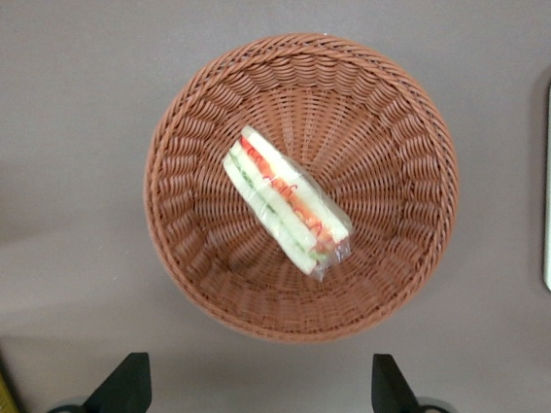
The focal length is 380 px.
### Based on this wrist cam shot, is the basket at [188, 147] left of where the TCP is now?
1. No
2. Yes
2

### The sandwich: nearer than 280 mm to the end effector's fingertips?
1. No
2. Yes
2

### Tell me whether the jaws would still fall short of the basket once pushed 100 mm along their axis.
1. No
2. Yes
2

